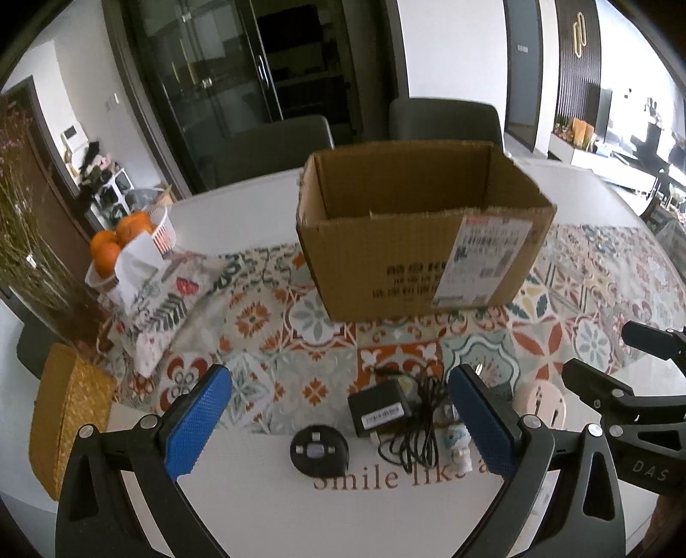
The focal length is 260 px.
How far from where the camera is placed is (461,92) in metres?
1.014

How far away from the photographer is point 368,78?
3.803 feet

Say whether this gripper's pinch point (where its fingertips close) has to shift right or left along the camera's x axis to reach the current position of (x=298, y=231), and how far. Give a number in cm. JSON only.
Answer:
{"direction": "left", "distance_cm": 3.3}

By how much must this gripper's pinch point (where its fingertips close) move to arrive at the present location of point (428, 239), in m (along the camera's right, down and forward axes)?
(0.072, -0.078, 0.073)

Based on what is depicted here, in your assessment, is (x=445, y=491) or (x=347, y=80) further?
(x=347, y=80)

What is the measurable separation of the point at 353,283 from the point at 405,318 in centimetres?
9.4

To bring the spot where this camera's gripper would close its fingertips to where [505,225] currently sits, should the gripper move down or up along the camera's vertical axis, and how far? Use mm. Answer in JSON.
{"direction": "up", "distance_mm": 91}

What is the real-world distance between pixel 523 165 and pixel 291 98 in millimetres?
2948

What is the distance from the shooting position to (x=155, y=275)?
329 mm

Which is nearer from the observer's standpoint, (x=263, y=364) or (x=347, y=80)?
(x=263, y=364)

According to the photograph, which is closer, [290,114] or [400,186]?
[400,186]

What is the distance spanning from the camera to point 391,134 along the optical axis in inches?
28.20

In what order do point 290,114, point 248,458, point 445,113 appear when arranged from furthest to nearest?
point 290,114 > point 445,113 > point 248,458

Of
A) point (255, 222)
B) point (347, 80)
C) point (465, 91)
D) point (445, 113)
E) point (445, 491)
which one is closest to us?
point (445, 491)

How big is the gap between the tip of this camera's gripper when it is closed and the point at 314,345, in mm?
179

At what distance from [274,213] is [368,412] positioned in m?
0.414

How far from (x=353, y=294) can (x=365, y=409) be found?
0.372ft

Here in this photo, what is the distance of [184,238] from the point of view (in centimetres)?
51.7

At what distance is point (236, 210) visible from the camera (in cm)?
54.1

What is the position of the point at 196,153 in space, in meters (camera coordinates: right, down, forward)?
(-0.952, -0.915, 1.388)

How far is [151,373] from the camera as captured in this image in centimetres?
31.0

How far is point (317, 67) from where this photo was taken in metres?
2.177

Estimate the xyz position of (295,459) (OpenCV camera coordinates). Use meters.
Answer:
(-0.041, 0.154, 0.206)

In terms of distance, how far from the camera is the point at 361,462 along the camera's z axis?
0.215 metres

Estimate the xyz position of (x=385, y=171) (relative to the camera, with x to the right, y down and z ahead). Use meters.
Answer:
(0.057, -0.150, 0.301)

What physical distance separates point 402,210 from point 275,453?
34.1 centimetres

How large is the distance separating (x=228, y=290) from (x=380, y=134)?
1523 mm
